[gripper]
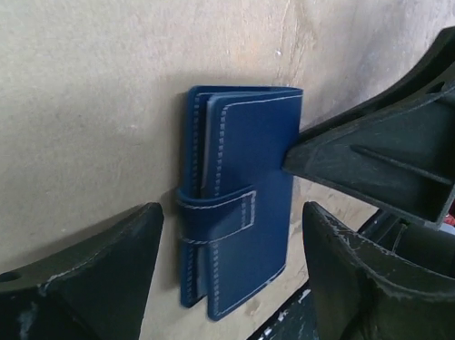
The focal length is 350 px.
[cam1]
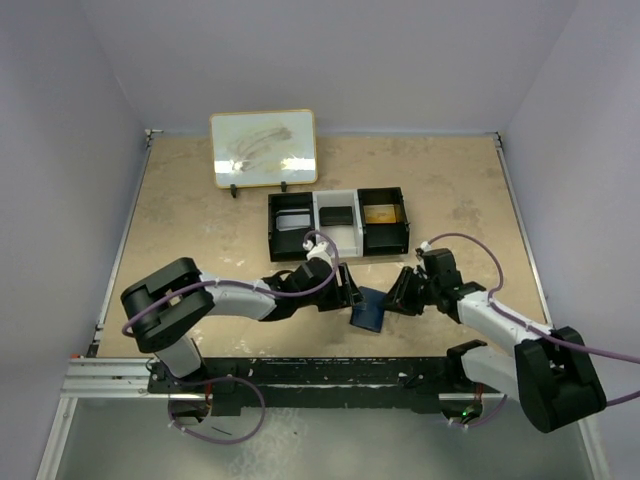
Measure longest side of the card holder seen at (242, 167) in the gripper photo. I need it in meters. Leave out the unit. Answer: 0.110
